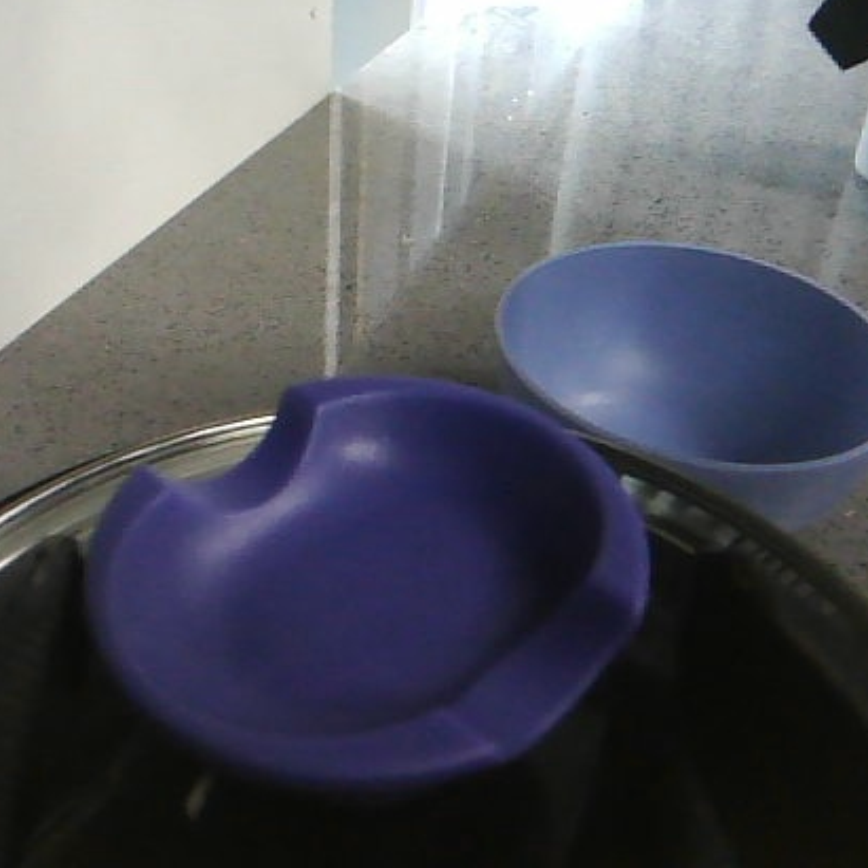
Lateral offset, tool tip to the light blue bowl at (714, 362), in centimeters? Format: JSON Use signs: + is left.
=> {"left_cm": -14.4}
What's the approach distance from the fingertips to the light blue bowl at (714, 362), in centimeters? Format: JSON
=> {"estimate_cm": 31.8}
